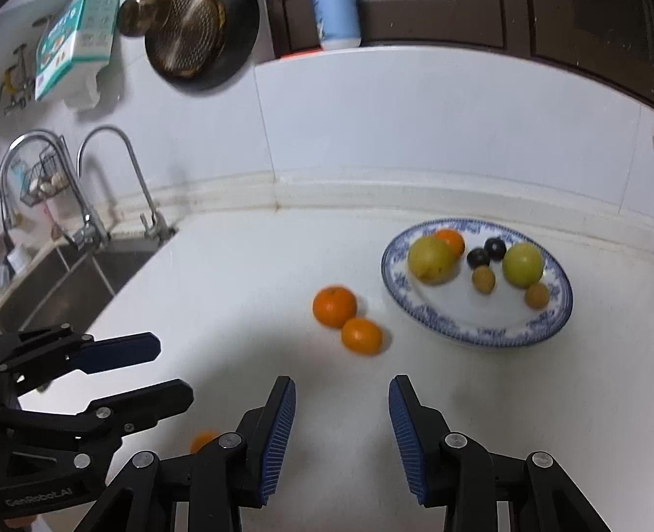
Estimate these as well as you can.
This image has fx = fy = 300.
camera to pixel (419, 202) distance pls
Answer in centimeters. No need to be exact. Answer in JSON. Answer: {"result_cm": 42}
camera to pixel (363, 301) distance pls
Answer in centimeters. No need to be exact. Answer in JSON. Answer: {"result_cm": 29}
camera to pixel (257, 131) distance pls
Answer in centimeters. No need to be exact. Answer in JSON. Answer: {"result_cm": 44}
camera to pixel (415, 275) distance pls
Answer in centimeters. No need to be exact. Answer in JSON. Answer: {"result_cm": 29}
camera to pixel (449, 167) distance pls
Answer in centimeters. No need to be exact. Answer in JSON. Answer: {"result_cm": 39}
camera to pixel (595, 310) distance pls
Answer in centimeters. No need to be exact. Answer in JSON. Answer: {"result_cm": 23}
